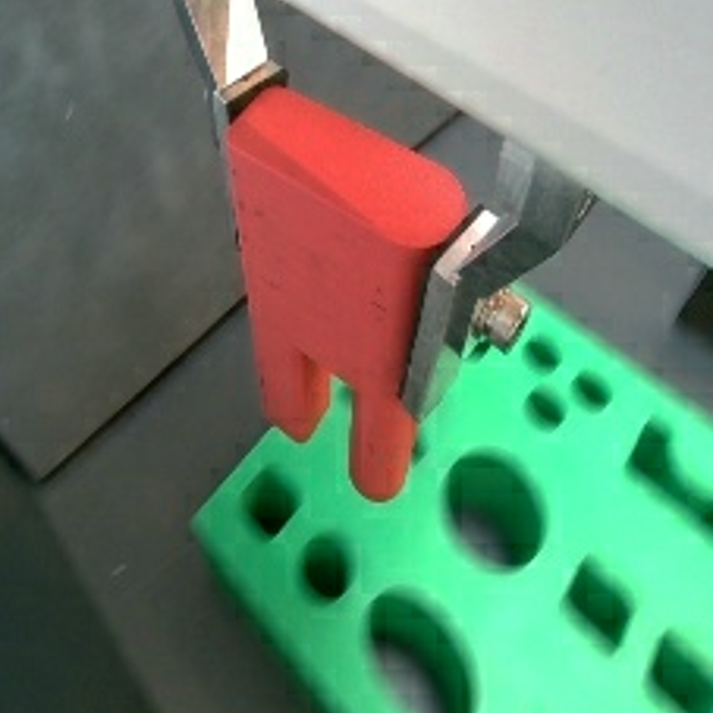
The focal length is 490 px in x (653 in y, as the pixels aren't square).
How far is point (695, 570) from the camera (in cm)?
23.5
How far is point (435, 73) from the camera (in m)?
0.073
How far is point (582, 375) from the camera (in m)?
0.293
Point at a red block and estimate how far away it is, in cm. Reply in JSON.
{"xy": [334, 259], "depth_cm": 12.5}
